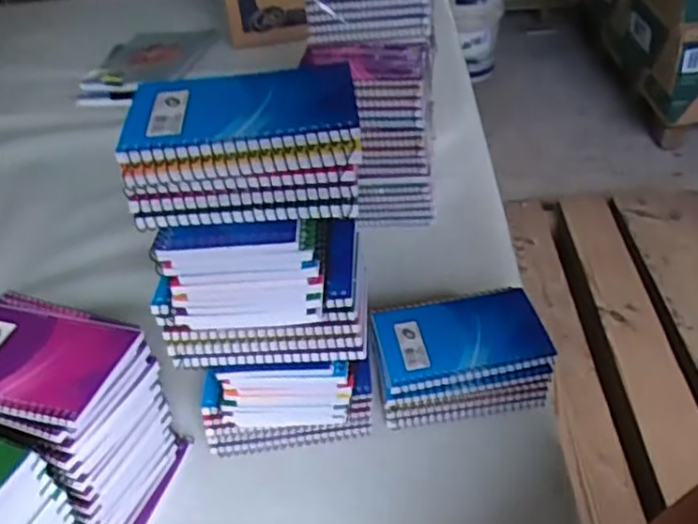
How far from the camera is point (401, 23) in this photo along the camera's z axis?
720mm

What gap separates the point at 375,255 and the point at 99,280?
301 millimetres

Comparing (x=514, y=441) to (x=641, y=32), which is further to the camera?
(x=641, y=32)

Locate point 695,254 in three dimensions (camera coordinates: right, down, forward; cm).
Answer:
(82.4, -1.7, 161.4)

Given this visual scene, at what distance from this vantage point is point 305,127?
36.1 cm

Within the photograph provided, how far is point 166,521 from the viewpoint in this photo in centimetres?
50.7

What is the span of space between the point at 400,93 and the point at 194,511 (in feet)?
1.376

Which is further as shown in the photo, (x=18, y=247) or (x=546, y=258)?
(x=546, y=258)

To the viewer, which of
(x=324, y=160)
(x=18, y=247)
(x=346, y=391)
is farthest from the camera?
(x=18, y=247)

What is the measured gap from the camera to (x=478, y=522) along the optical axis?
486mm

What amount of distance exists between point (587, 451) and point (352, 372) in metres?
0.910

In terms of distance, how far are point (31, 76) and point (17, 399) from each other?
93.4cm

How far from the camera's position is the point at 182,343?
17.80 inches

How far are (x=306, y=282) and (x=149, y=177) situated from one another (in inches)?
4.10

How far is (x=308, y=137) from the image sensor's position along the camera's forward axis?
0.358 meters

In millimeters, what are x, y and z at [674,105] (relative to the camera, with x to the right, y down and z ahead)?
(980, -471, 2046)

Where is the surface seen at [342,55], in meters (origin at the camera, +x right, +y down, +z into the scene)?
(-0.007, -0.227, 0.748)

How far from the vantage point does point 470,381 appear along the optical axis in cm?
52.0

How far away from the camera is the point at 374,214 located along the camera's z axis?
0.741 meters

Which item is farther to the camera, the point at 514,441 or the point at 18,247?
the point at 18,247

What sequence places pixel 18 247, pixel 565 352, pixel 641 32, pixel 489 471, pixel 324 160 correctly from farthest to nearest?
pixel 641 32 > pixel 565 352 > pixel 18 247 > pixel 489 471 > pixel 324 160

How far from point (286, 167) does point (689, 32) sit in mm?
1914

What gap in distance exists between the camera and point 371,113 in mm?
680
